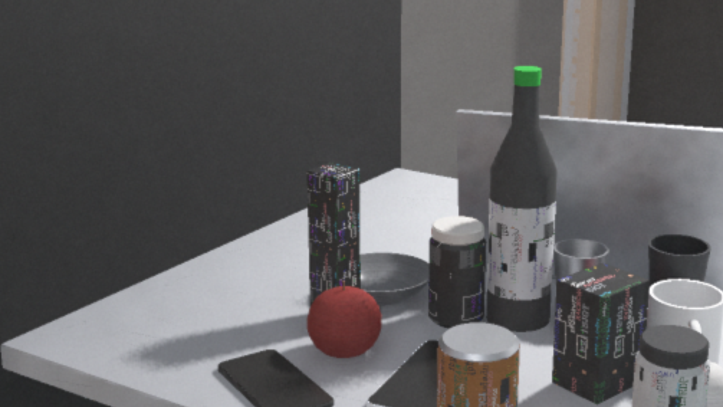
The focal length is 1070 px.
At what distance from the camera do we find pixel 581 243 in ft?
4.152

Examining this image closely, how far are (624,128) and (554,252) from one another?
0.567ft

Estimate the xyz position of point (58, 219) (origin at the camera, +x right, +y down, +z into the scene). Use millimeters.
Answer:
(-343, 18, 1266)

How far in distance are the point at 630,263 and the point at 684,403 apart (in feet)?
1.613

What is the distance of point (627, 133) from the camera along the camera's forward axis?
1259 mm

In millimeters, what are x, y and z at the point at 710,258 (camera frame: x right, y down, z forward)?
(431, 68, 1297)

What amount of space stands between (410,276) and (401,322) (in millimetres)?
111

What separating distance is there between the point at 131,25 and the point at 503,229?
0.504 metres

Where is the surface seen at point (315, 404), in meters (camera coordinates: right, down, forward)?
(-0.044, 0.197, 1.068)

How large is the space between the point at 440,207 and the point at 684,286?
56.3cm

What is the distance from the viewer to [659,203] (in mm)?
1286

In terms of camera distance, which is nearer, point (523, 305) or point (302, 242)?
point (523, 305)

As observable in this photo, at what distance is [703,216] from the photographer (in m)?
1.275

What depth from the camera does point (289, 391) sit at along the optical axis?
109.5 centimetres

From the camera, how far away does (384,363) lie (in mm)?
1167

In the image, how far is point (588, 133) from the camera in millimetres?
1275

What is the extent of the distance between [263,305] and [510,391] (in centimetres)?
44.1

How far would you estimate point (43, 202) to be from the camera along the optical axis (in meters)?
1.244

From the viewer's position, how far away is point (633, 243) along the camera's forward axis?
132.1 cm
